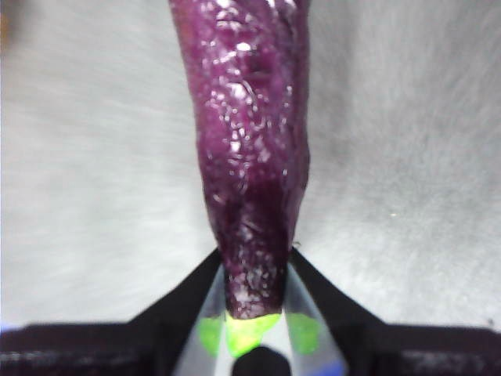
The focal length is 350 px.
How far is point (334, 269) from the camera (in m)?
0.165
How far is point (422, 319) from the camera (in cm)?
16.3
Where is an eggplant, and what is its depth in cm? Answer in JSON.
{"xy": [244, 47], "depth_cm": 8.9}
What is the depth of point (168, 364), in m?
0.066
